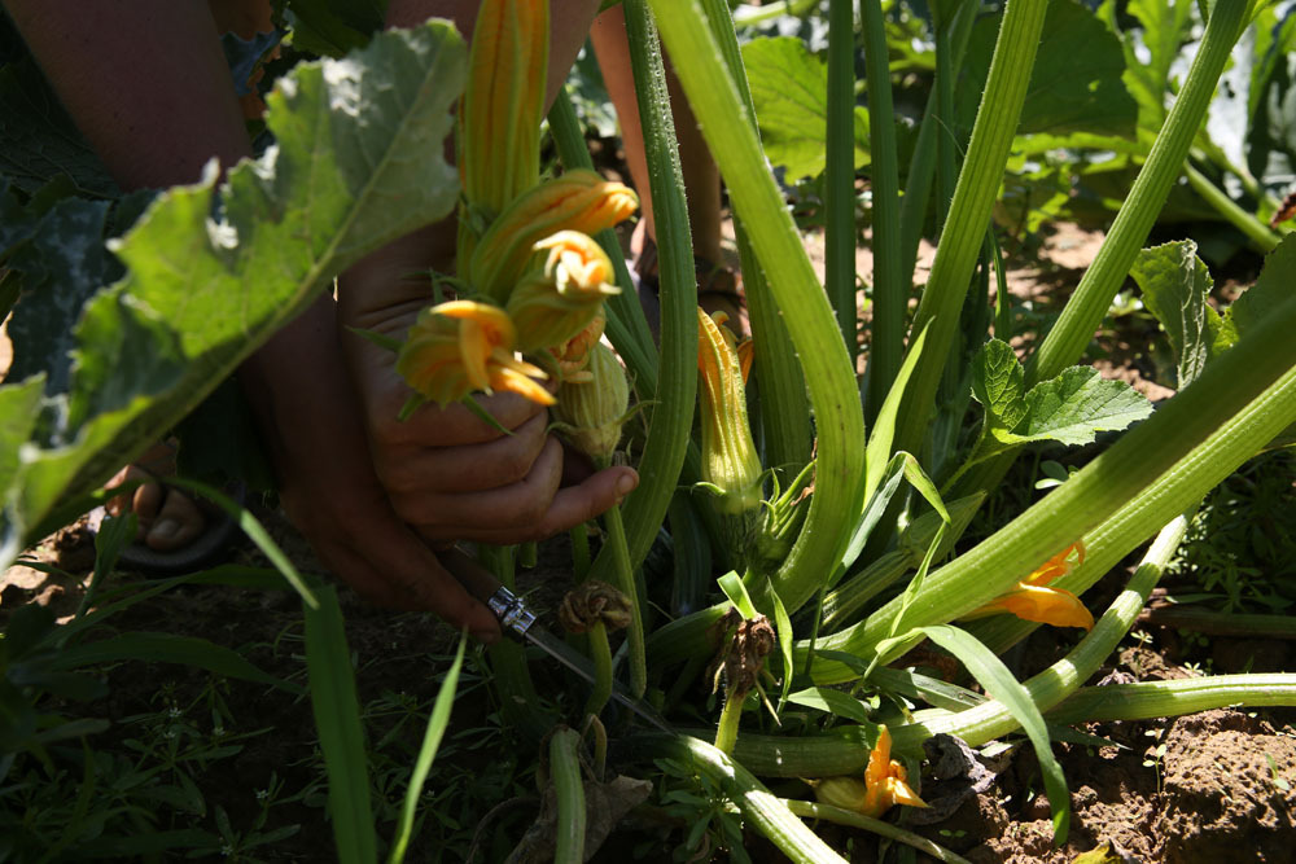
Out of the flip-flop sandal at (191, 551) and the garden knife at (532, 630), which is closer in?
The garden knife
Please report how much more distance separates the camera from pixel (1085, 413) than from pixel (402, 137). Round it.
25 cm
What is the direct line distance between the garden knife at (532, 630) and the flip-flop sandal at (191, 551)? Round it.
43 cm
